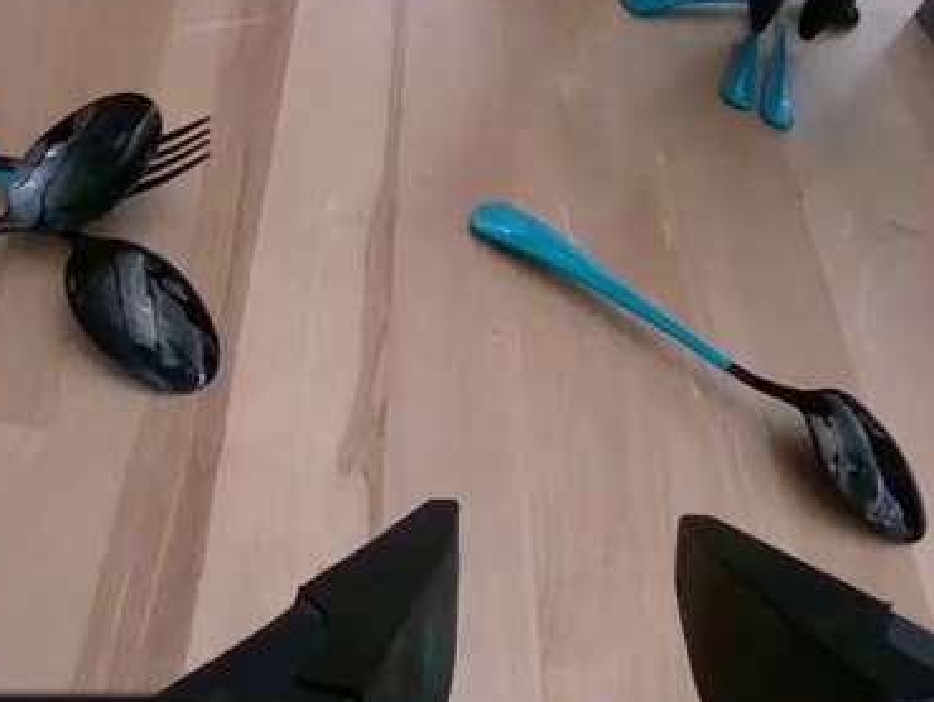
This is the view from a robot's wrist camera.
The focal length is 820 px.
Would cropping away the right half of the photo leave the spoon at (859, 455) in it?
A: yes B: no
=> B
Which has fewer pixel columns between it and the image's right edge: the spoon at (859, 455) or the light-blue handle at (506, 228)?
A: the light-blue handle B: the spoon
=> B
